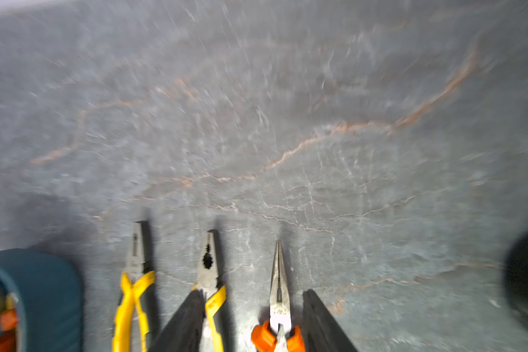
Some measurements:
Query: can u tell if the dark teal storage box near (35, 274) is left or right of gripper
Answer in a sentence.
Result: With respect to the fingers, the dark teal storage box near (35, 274) is located on the left.
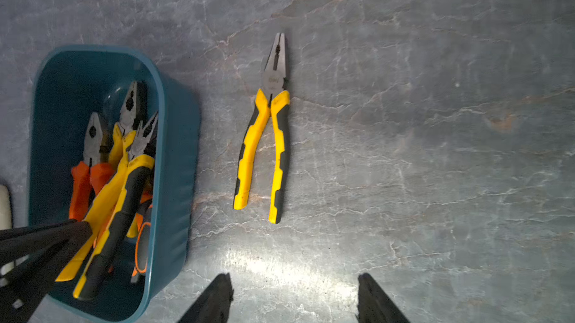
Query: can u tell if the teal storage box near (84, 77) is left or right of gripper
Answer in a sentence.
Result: With respect to the fingers, the teal storage box near (84, 77) is located on the left.
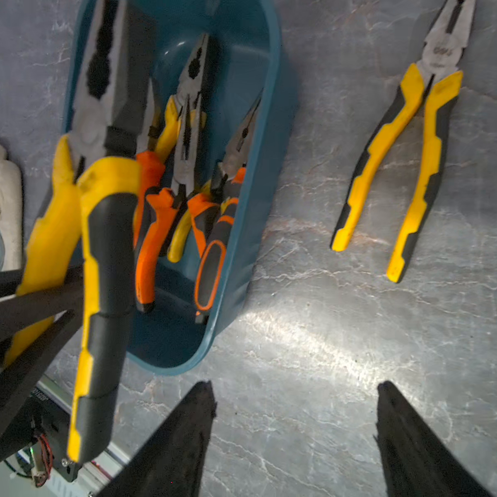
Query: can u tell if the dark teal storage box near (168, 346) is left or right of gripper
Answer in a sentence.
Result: With respect to the fingers, the dark teal storage box near (168, 346) is located on the left.
